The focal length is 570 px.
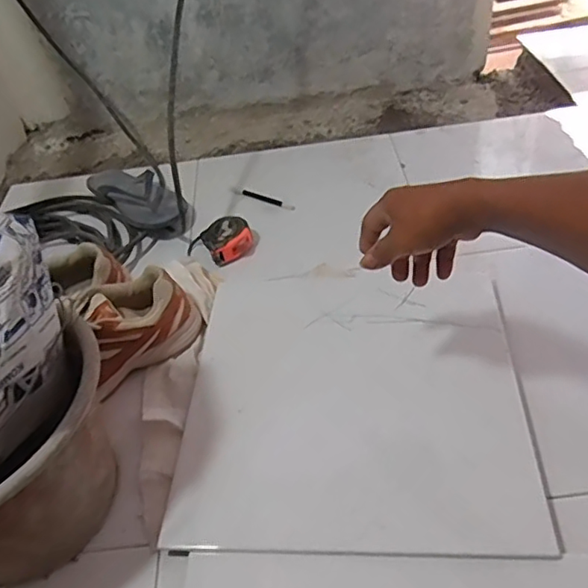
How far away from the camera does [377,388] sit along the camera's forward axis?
2.396ft

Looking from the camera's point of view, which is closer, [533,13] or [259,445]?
[259,445]

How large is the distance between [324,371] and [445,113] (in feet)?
2.839

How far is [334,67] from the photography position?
138.0cm

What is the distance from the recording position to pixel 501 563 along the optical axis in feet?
1.806

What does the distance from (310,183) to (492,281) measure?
41.1 cm

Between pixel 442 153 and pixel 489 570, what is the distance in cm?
84.1

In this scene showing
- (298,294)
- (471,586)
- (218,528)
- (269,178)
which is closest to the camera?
(471,586)

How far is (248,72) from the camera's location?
1.366 metres

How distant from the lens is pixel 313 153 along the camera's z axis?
1159mm

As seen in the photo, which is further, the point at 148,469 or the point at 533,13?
the point at 533,13

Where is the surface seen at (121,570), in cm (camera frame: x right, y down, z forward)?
(-18.4, 29.5, 61.1)

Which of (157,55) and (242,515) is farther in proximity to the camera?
(157,55)

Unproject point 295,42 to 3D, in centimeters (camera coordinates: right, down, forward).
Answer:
(0.3, -58.2, 132.9)

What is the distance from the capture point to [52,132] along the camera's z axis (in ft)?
4.757

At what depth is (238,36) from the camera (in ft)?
4.305

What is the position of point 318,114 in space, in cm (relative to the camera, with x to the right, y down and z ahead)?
(5.9, -43.4, 138.7)

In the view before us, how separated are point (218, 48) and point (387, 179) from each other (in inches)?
21.87

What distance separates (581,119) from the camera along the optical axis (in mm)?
1155

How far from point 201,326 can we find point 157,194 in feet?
1.180

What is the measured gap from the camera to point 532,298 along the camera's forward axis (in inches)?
31.13

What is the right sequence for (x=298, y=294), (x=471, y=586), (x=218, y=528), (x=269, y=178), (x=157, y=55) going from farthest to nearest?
(x=157, y=55) → (x=269, y=178) → (x=298, y=294) → (x=218, y=528) → (x=471, y=586)

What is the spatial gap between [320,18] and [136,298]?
848mm
